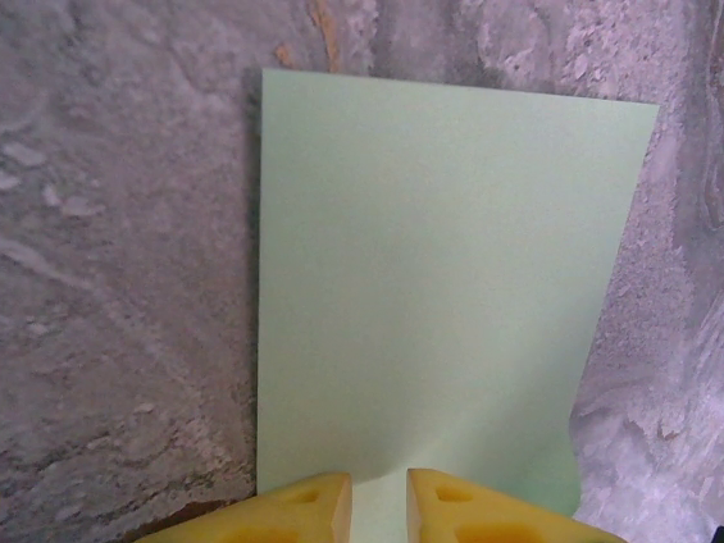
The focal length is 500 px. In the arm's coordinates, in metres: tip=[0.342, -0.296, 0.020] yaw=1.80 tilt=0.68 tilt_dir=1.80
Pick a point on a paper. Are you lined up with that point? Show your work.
Paper: at (441, 223)
Going straight down, the gripper lands at: (364, 488)
Offset right in the picture: about 0.015 m
Offset up in the picture: about 0.049 m
Picture right, in the arm's axes = (cos(yaw), sin(yaw)) = (cos(1.80), sin(1.80)) = (-0.227, 0.974)
Picture up, in the arm's axes = (-sin(yaw), cos(yaw)) = (-0.974, -0.227)
Move = offset right * picture right + offset up * picture up = 0.015 * (-0.227, 0.974) + 0.049 * (-0.974, -0.227) = (-0.051, 0.003) m
New position = tip + move = (0.342, -0.296) + (-0.051, 0.003) = (0.291, -0.293) m
Distance to move = sqrt((-0.051)^2 + 0.003^2) = 0.051 m
Lined up (within 0.02 m)? 0.051 >= 0.02, so no
